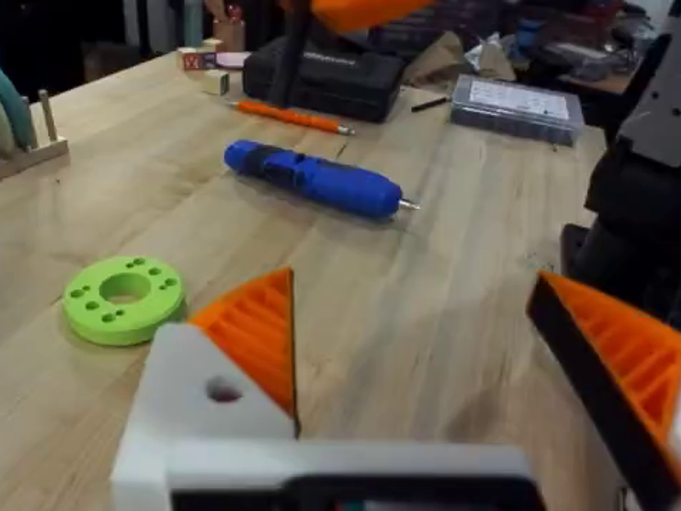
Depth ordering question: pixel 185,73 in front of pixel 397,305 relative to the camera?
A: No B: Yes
A
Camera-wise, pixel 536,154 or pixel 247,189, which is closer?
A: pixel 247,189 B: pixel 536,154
A
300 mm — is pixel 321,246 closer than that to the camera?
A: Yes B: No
B
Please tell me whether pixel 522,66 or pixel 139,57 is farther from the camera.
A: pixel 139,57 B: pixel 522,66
A
